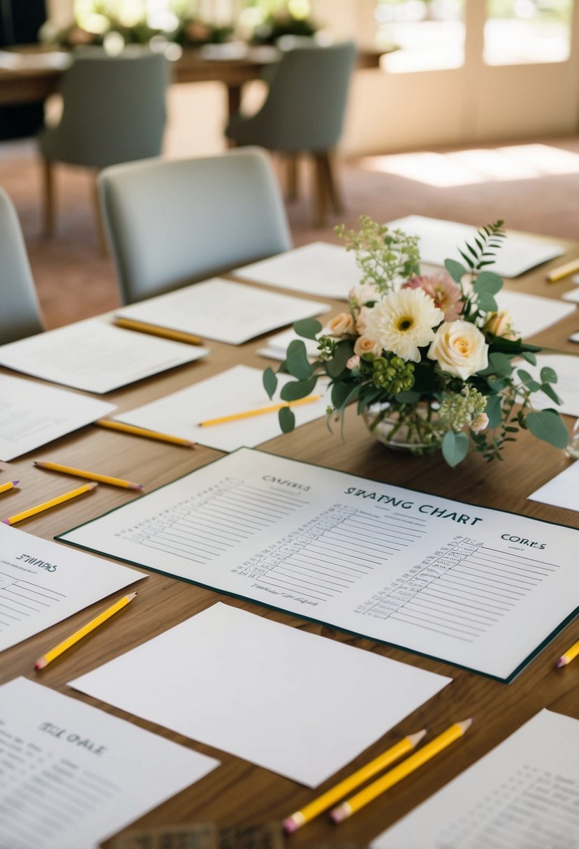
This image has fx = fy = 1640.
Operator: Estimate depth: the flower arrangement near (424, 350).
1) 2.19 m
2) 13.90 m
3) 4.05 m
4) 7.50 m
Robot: 1
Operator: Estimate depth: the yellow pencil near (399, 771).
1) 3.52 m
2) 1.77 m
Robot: 2
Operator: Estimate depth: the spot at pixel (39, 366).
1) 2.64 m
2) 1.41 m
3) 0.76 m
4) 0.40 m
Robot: 1
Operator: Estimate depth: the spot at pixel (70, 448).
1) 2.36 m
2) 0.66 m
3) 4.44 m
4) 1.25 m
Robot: 1
